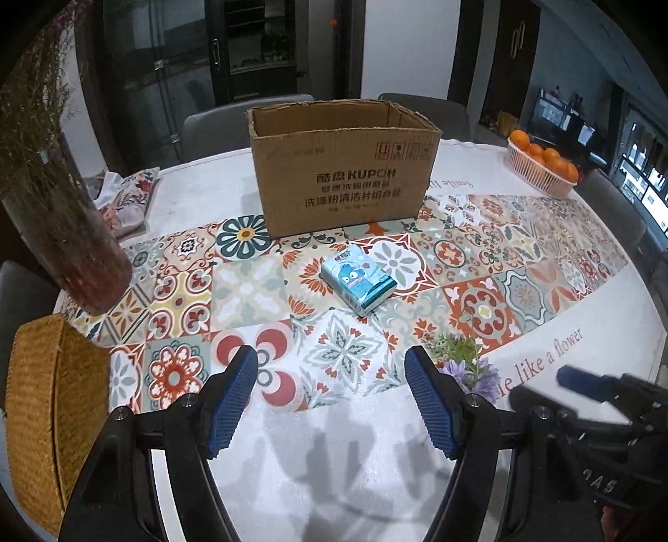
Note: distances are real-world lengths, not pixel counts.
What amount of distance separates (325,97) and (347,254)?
1.545 meters

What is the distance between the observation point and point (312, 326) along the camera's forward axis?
269mm

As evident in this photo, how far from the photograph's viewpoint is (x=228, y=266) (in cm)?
31.8

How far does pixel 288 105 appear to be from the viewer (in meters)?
0.316

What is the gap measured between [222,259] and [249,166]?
0.271 meters

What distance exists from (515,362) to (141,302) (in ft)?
1.591

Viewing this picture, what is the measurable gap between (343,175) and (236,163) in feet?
1.119

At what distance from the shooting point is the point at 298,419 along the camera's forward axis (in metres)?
0.211

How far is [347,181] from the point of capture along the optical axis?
298 mm

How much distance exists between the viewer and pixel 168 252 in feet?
1.095

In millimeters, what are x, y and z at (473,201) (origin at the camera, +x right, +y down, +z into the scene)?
(279, -162, 431)

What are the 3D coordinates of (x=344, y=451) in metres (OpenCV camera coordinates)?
(0.012, 0.149, 0.193)

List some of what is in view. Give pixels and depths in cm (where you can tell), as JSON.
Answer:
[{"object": "floral fabric pouch", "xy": [125, 200], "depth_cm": 34.3}, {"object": "blue tissue pack", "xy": [358, 278], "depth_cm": 27.3}, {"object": "open cardboard box", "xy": [340, 166], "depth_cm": 27.7}, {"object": "woven basket", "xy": [45, 412]}]

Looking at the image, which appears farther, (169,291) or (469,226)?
(469,226)

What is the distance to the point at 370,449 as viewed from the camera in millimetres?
194

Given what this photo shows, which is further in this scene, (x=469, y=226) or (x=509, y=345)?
(x=469, y=226)

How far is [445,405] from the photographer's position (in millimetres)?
71
